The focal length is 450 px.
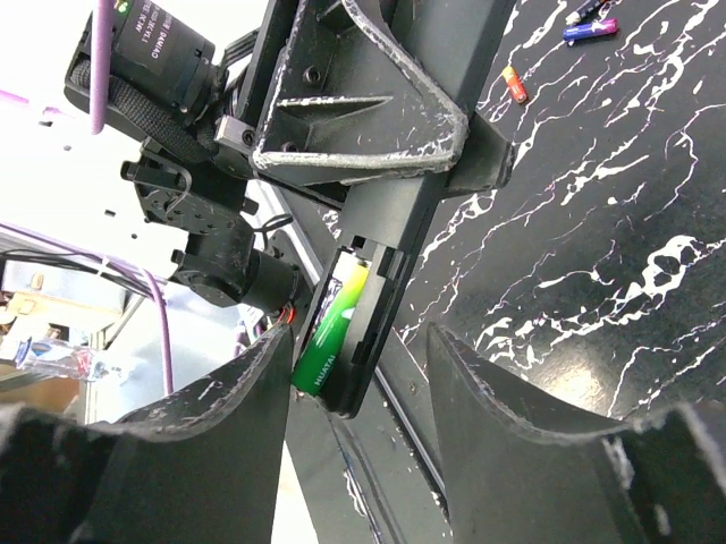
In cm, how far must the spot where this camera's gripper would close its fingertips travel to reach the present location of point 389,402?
25.3

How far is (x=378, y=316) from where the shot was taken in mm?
135

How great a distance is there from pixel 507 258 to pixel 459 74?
0.252 m

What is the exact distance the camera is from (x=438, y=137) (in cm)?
11.5

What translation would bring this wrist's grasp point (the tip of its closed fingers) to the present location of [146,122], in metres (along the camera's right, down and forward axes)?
(-0.111, -0.098, 0.075)

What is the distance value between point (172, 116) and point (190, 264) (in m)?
0.200

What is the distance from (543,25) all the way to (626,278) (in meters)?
0.275

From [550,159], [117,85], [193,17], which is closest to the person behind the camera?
[117,85]

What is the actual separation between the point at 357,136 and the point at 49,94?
238 mm

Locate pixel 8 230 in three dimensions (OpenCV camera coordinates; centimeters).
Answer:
(-49.7, -6.4, 60.8)

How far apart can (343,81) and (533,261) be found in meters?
0.236

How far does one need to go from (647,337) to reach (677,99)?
176mm

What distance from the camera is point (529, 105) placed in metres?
0.400

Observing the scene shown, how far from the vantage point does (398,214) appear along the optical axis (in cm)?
13.1

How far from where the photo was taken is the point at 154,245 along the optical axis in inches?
15.55

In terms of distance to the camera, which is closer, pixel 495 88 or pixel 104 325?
pixel 495 88

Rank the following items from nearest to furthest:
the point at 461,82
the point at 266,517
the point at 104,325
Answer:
1. the point at 266,517
2. the point at 461,82
3. the point at 104,325

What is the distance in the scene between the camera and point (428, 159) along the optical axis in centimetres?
11.6

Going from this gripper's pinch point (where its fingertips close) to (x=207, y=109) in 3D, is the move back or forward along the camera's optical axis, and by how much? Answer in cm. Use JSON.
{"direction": "forward", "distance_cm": 8.6}

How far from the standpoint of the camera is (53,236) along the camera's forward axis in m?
0.372

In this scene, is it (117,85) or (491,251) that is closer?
(117,85)

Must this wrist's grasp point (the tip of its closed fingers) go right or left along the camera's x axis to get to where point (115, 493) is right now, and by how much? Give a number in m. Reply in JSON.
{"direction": "left", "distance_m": 0.026}

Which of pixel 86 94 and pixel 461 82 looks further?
pixel 86 94

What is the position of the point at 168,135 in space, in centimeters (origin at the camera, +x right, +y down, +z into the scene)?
(-10.6, -7.5, 23.5)

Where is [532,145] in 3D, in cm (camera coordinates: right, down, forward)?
(14.2, -11.3, 38.1)

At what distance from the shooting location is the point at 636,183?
311mm

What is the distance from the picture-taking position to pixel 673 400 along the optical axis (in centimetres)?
25.3
